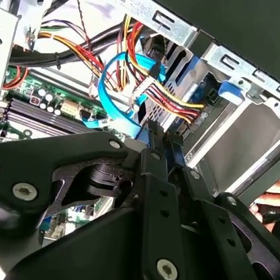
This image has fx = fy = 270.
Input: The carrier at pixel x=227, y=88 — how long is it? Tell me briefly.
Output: The real-world length of the carrier at pixel x=227, y=88 comes to approximately 1.9 cm.
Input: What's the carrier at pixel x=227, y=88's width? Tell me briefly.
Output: To grasp the carrier at pixel x=227, y=88, the gripper must open about 1.1 cm.
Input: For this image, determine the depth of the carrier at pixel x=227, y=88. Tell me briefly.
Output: From where the picture was taken, the carrier at pixel x=227, y=88 is about 18.0 cm away.
